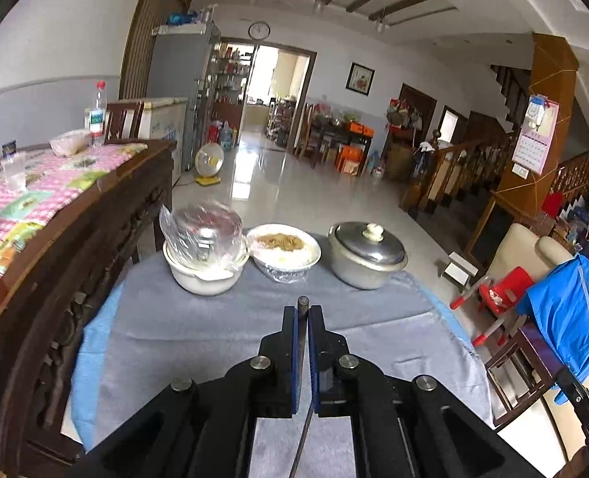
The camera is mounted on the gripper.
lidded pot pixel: (366, 254)
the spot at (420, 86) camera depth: 406 cm
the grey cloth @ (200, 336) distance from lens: 41 cm
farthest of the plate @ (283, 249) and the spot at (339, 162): the spot at (339, 162)
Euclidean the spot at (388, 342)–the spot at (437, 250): 237 cm
